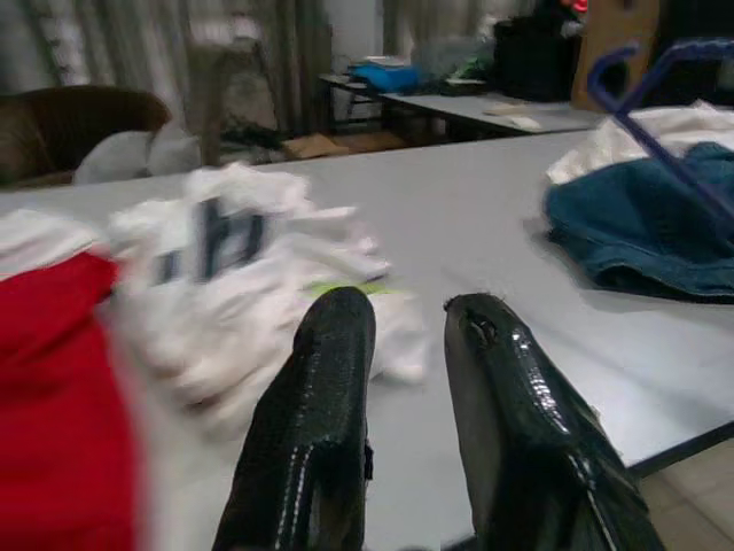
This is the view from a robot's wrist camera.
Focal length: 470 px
> I'd like the distance from the camera to the point at (x=229, y=261). No need to be exact. Reply in plain English.
Maybe 303 millimeters.
> I want to know how far the point at (x=53, y=515) is from the camera. No need to be exact. Reply in plain English.
I'd say 184 millimeters.
> Let me check the distance from the point at (x=229, y=261) to the point at (x=348, y=216). No need to be exact. Reply in plain English.
Somewhere around 125 millimeters.
> Okay, the point at (x=500, y=310) versus the point at (x=348, y=216): which one's closer to the camera? Reply in plain English.
The point at (x=500, y=310) is closest.
> Please tell me the depth of the point at (x=712, y=527) as seen from the camera. No need to be exact. Reply in plain English.
Roughly 874 millimeters from the viewpoint.
